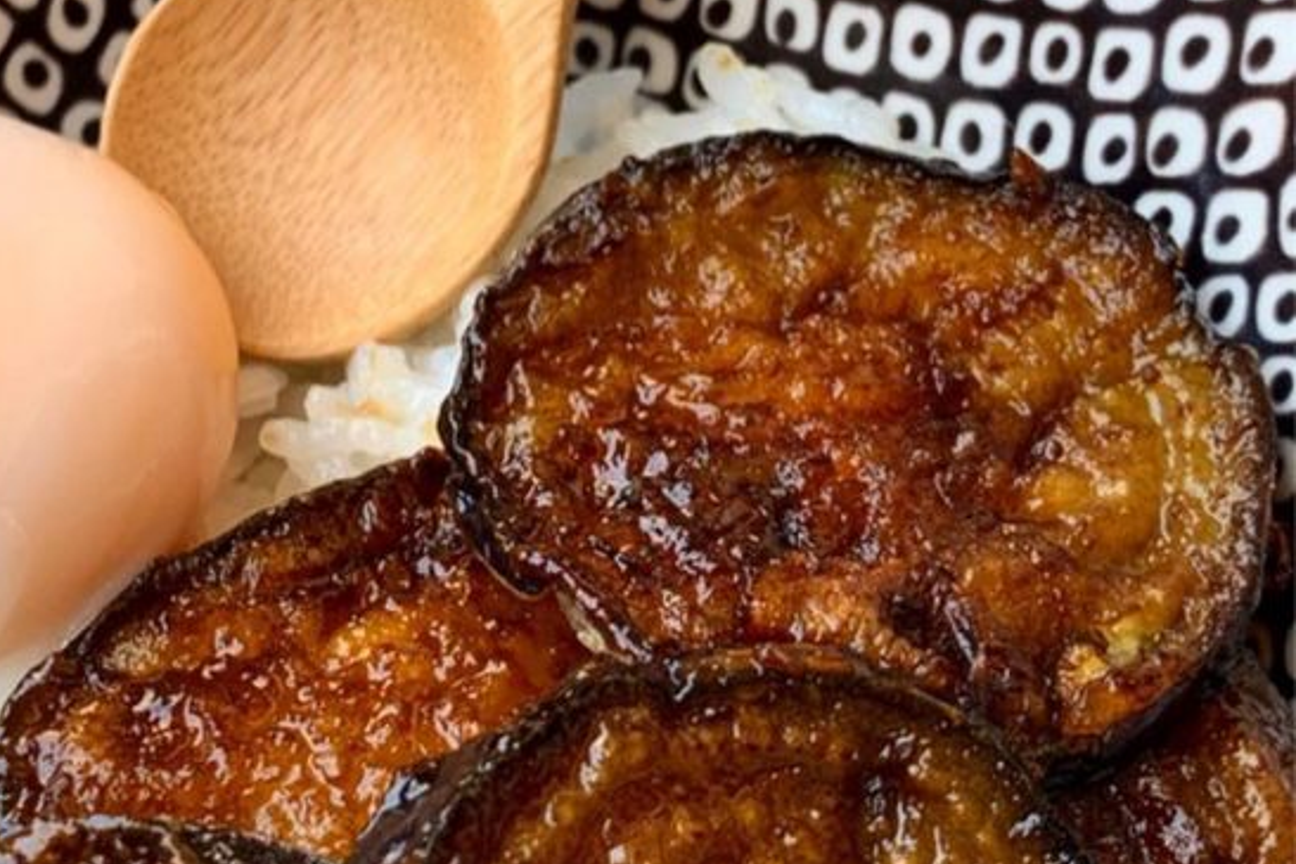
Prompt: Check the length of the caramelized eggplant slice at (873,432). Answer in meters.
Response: around 0.056 meters

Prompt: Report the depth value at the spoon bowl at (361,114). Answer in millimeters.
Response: around 287 millimeters

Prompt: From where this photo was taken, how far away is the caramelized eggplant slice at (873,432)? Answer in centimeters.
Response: around 25.7 centimeters

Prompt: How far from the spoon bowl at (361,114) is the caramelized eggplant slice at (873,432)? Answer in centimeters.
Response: around 5.1 centimeters

